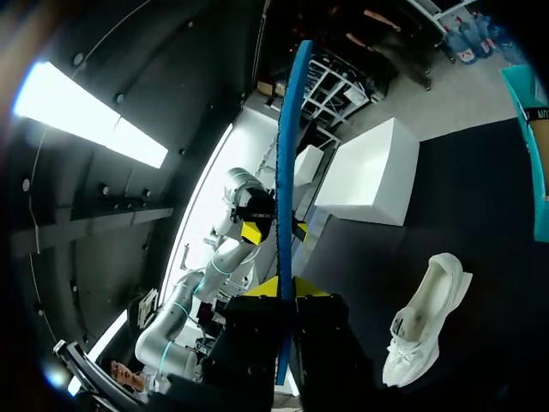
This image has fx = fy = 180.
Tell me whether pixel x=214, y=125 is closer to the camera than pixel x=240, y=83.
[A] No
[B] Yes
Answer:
A
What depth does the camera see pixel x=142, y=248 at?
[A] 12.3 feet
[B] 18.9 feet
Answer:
A
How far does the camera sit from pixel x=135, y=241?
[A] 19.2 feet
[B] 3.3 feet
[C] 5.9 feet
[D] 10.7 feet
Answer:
D
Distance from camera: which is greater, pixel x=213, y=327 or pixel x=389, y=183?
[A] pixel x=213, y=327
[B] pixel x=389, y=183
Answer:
A
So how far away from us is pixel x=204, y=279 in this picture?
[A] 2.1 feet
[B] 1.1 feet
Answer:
A
